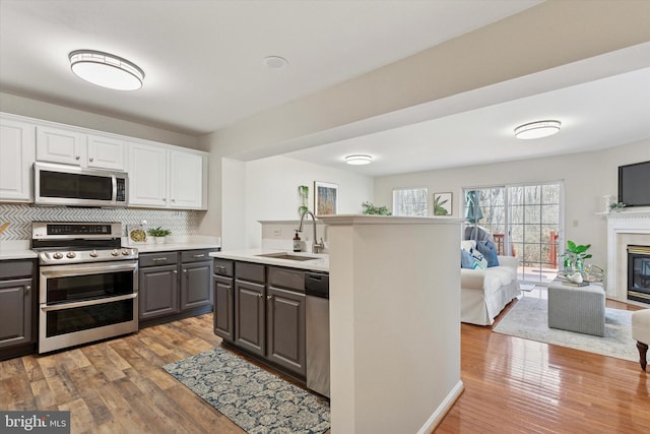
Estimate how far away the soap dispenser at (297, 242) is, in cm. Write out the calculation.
Opposite edges: (297, 230), (297, 252)
Real size ≈ 21.6 cm
Size in pixels = 252 - 230 = 22 px
Focal length ≈ 310 px
Distance = focal length * real size / size in pixels = 310 * 21.6 / 22 = 304.4 cm
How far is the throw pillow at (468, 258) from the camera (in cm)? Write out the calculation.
Opposite edges: (463, 249), (463, 268)
Real size ≈ 26.1 cm
Size in pixels = 268 - 249 = 19 px
Distance = focal length * real size / size in pixels = 310 * 26.1 / 19 = 425.8 cm
